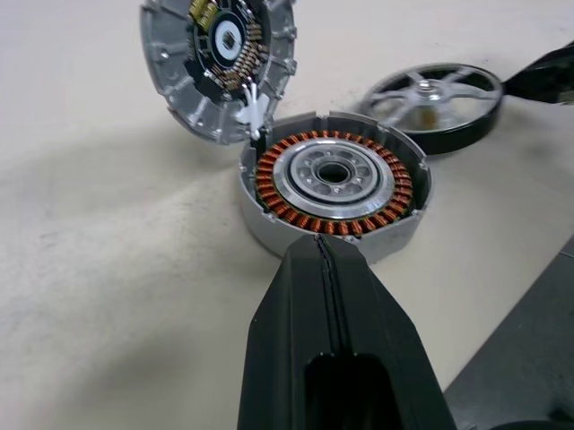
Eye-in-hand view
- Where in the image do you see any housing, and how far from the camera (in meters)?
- (334, 179), 0.179 meters
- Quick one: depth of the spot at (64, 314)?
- 0.146 meters
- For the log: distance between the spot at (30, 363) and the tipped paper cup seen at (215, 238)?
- Not in this picture
